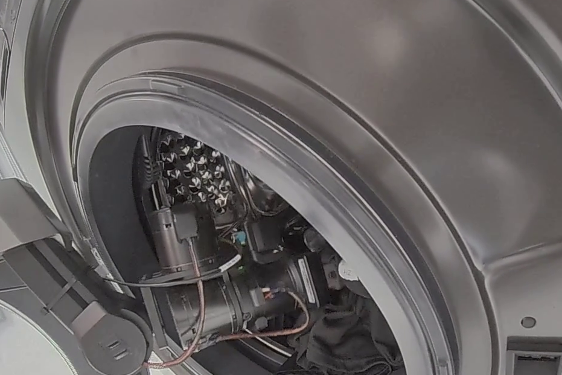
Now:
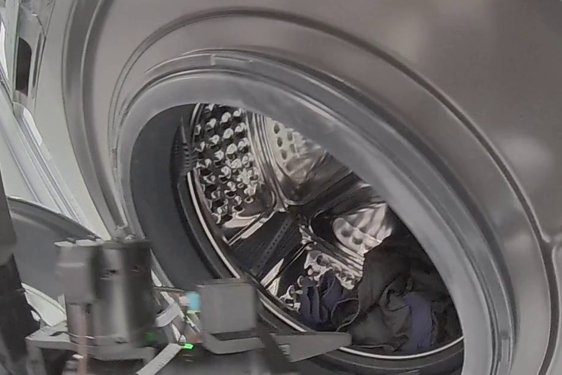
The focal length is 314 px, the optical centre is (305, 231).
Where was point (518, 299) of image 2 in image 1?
[458, 326]
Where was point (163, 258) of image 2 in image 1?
[125, 269]
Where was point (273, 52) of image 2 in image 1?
[207, 77]
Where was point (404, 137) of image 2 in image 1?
[330, 165]
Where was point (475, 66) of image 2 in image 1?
[397, 92]
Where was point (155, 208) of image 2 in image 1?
[118, 221]
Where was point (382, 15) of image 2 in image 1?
[304, 41]
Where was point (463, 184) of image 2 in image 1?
[391, 212]
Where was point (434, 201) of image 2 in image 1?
[362, 230]
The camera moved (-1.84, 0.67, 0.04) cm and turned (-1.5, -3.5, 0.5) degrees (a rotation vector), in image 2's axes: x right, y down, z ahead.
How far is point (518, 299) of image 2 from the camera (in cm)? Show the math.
Match in image 1: (458, 326)
Lens distortion: too large to triangulate
Depth ≈ 10.7 cm
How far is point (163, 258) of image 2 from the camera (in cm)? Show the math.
Match in image 1: (125, 269)
Lens distortion: too large to triangulate
Depth ≈ 30.1 cm
